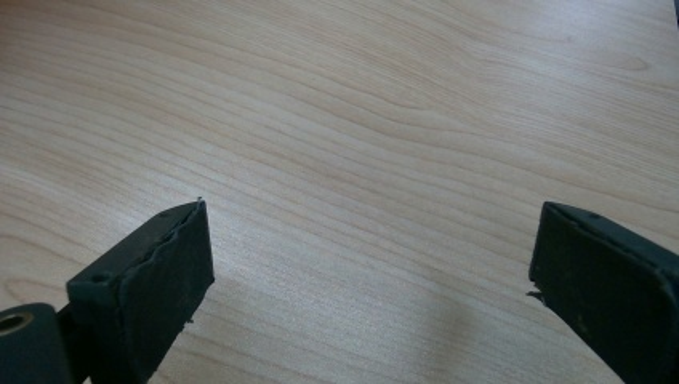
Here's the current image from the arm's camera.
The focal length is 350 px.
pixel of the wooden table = (361, 120)
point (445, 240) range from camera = 13.6 cm
